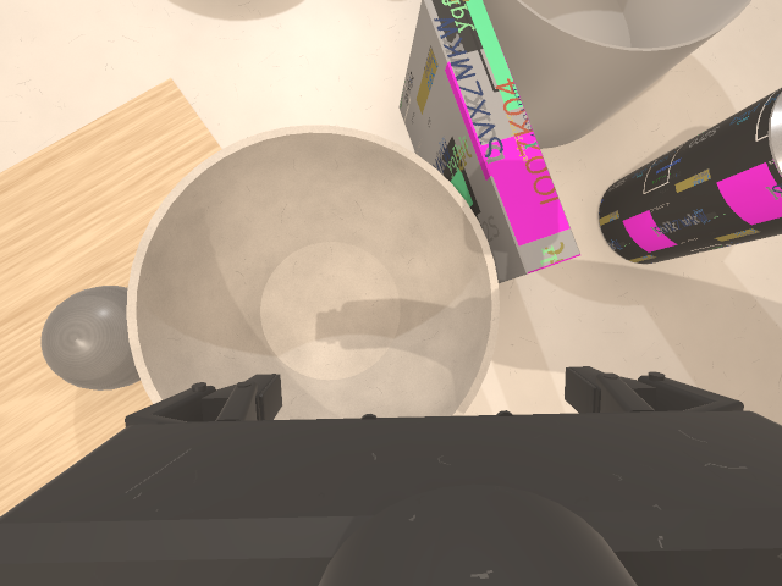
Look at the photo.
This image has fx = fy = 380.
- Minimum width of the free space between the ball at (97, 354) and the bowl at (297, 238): 2.0 centimeters
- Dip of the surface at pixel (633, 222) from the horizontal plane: 90°
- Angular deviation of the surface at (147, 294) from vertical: 2°
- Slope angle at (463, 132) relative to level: 90°
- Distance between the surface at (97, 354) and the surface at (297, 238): 12.0 centimeters
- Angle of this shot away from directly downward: 8°
